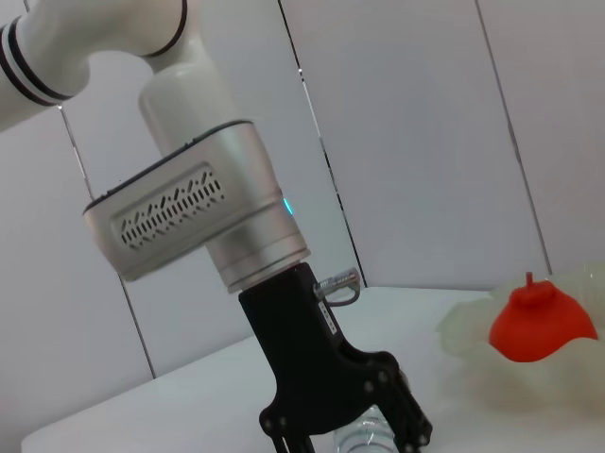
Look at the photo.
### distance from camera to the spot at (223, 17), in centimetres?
Roughly 94.7 cm from the viewpoint.

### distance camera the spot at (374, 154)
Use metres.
Roughly 0.908 m from the viewpoint.

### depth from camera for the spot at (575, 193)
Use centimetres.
About 64.1 cm from the camera.

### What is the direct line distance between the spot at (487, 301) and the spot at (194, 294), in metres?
approx 0.493 m

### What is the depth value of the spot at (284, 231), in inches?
I'd say 13.4 in.

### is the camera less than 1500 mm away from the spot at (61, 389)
Yep

